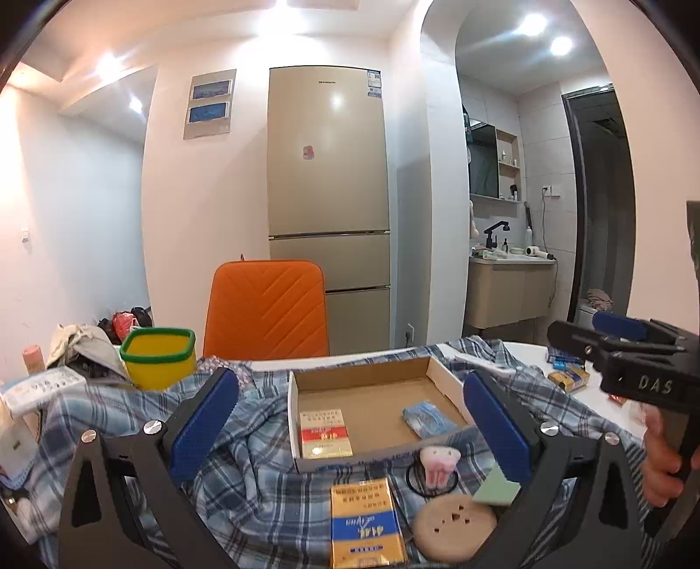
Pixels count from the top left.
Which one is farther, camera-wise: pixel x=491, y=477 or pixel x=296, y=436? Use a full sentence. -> Between pixel x=491, y=477 and pixel x=296, y=436, the one lying at greater depth is pixel x=296, y=436.
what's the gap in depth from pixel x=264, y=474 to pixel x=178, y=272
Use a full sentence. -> Compared with pixel x=264, y=474, pixel x=178, y=272 is farther from the lens by 122.4 centimetres.
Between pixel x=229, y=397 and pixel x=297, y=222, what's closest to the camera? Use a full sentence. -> In the depth comparison of pixel x=229, y=397 and pixel x=297, y=222, the closer one is pixel x=229, y=397.
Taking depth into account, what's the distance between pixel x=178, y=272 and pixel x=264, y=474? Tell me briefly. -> The estimated distance from pixel x=264, y=474 to pixel x=178, y=272 is 160.2 centimetres.
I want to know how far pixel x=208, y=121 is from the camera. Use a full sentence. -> As far as I can tell, pixel x=208, y=121 is 125.8 centimetres from the camera.
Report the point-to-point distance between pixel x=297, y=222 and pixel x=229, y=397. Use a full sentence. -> The segment joining pixel x=297, y=222 and pixel x=229, y=397 has a length of 102.4 centimetres.
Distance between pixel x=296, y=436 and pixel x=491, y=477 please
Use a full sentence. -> The actual distance between pixel x=296, y=436 and pixel x=491, y=477 is close to 22.9 centimetres.
